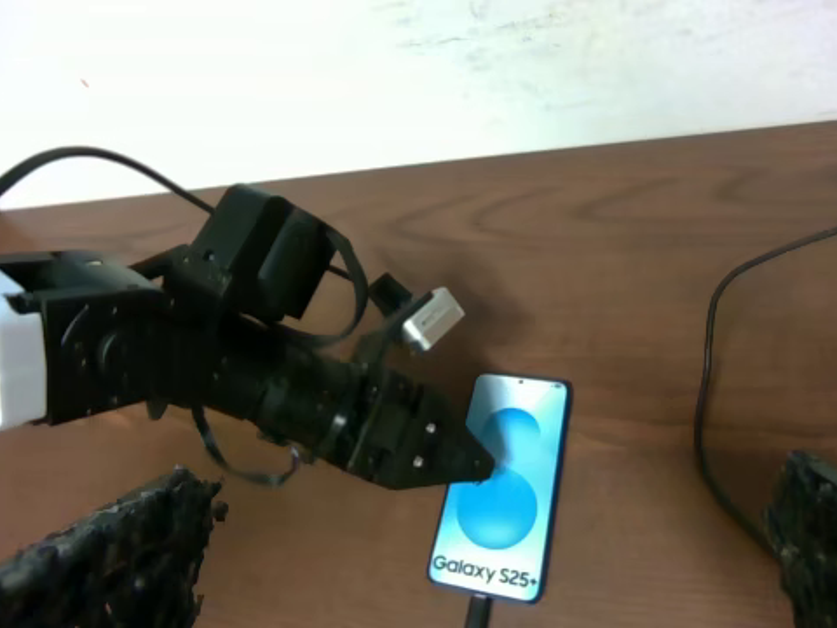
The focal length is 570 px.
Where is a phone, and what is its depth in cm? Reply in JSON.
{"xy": [489, 557], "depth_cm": 37.0}
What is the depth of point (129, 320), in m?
0.242
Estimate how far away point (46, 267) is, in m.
0.244
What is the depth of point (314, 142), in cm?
67.5
